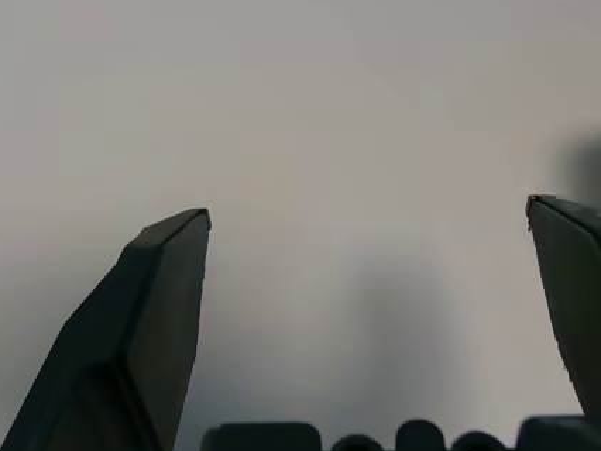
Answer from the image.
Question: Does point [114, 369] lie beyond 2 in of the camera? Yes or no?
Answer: Yes

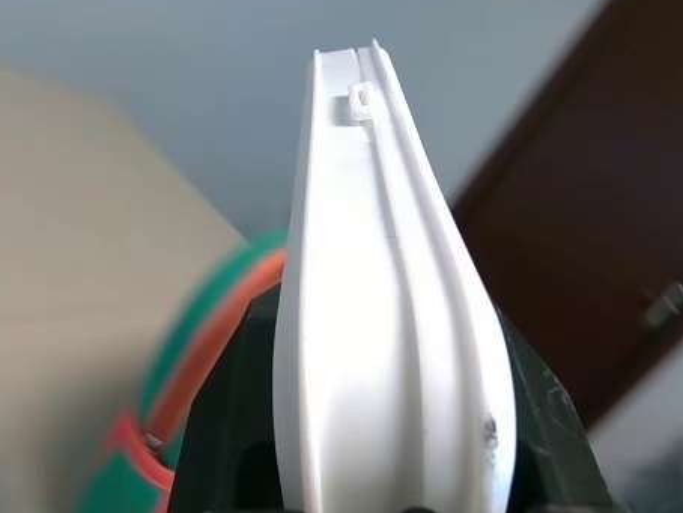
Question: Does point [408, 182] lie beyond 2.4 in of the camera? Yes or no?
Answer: Yes

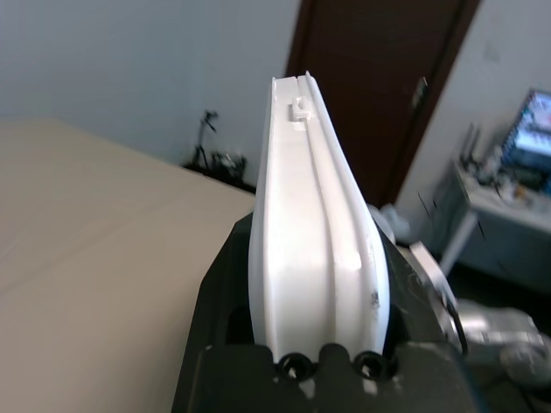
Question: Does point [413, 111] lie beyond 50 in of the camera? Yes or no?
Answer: Yes

